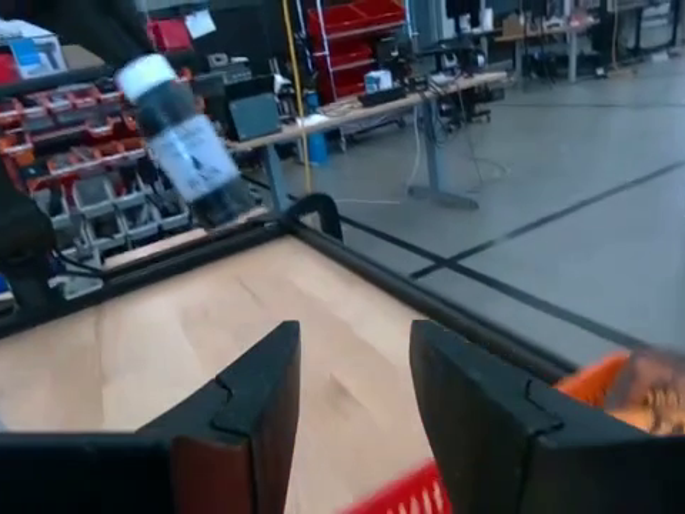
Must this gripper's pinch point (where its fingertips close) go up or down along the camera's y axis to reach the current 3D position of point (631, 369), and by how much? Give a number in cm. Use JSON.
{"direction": "down", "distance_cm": 4.4}

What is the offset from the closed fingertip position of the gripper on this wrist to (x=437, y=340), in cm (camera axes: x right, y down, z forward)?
(1.6, -0.2, -1.7)

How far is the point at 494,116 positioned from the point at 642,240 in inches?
133.53

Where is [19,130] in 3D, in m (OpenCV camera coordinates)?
(-1.375, -0.537, 1.851)

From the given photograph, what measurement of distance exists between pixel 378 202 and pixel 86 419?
3105 millimetres

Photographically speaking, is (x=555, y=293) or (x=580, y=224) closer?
(x=555, y=293)

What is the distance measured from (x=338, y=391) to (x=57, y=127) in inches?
82.36

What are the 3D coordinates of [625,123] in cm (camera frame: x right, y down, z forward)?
(242.0, -114.3, 411.4)

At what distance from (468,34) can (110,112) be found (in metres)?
3.918

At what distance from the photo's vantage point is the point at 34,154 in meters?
1.919

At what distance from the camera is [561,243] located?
7.744ft

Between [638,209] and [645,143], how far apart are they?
51.95 inches

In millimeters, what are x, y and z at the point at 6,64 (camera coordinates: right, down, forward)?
(-1355, -775, 1750)

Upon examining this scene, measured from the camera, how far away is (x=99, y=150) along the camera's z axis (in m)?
1.988

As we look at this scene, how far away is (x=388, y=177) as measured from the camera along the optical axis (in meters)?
3.928

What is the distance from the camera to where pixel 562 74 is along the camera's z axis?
6.023 m

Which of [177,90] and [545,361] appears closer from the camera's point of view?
[177,90]

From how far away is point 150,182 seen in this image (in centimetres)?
209.4

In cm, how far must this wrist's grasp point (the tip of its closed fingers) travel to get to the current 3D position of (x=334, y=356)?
31.4

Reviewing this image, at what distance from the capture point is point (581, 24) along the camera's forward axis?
5.683 meters

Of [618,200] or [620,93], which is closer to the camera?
[618,200]

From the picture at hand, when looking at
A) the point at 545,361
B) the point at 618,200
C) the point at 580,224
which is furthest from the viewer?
the point at 618,200

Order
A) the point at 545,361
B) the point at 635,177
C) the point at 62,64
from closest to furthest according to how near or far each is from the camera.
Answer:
the point at 545,361 → the point at 62,64 → the point at 635,177

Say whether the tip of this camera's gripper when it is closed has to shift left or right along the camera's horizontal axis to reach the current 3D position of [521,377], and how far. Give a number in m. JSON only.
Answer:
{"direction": "right", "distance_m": 0.026}

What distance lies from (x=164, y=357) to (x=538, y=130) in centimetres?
461.3

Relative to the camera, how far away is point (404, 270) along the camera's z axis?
2.363 metres

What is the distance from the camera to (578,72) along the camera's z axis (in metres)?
6.015
